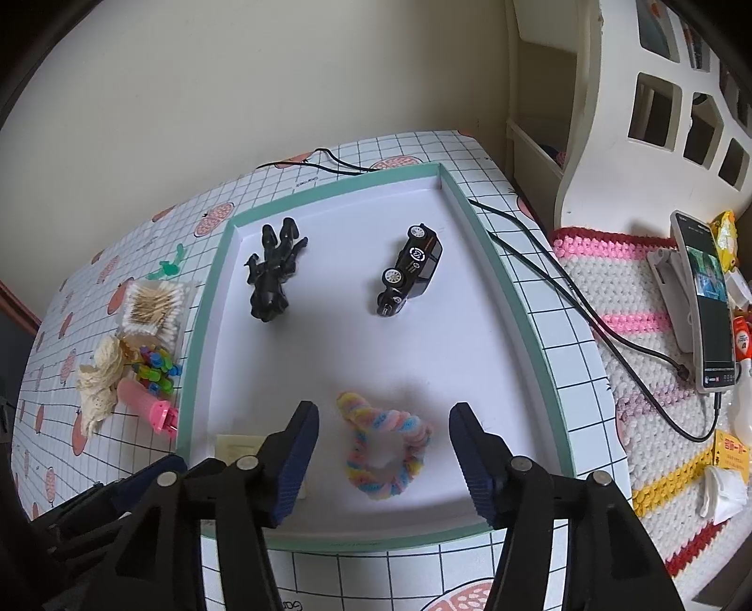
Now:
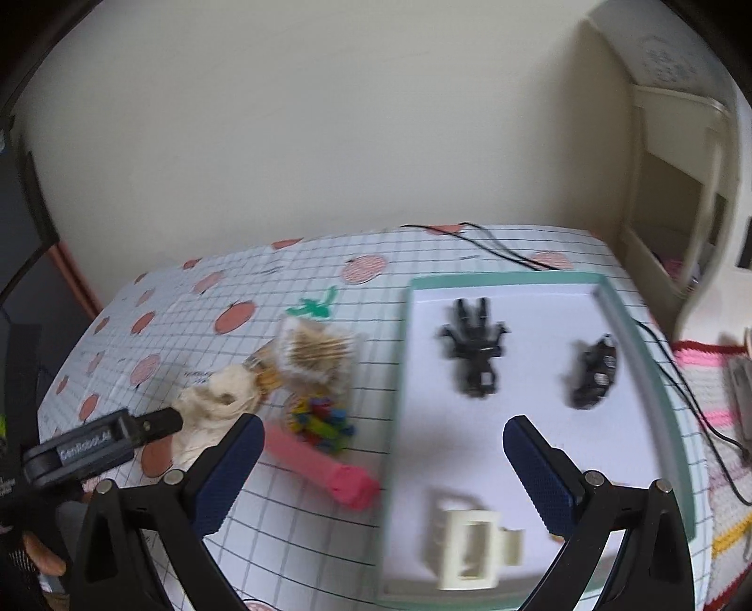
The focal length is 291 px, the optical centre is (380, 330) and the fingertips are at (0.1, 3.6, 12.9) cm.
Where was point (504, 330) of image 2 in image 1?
[302, 245]
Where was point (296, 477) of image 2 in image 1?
[134, 419]
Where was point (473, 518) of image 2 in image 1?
[232, 442]
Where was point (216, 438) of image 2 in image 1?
[98, 402]
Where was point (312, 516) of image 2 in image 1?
[142, 449]
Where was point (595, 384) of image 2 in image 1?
[388, 283]
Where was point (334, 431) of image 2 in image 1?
[158, 374]
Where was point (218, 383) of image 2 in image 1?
[98, 356]
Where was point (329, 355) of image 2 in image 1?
[160, 308]
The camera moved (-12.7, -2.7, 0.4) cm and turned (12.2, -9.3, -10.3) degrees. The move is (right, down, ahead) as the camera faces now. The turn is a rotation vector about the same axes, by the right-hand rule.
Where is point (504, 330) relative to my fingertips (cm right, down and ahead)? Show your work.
In image 1: (302, 245)
Lens distortion: too large to triangulate
Depth ~ 24.3 cm
Right of the camera ~ 11.1 cm
Down from the camera ~ -0.1 cm
Offset = (right, down, depth) - fingertips = (11.1, -0.1, 24.3) - (0.1, 3.6, 12.9) = (11.0, -3.7, 11.4) cm
Between the fingers? no
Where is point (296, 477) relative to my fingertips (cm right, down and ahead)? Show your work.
In image 1: (134, 419)
Lens distortion: too large to triangulate
Depth ~ 20.2 cm
Right of the camera ~ -6.6 cm
Down from the camera ~ 11.6 cm
Offset = (right, down, depth) - fingertips = (-6.6, 11.6, 20.2) - (0.1, 3.6, 12.9) = (-6.7, 8.0, 7.3) cm
Between the fingers? no
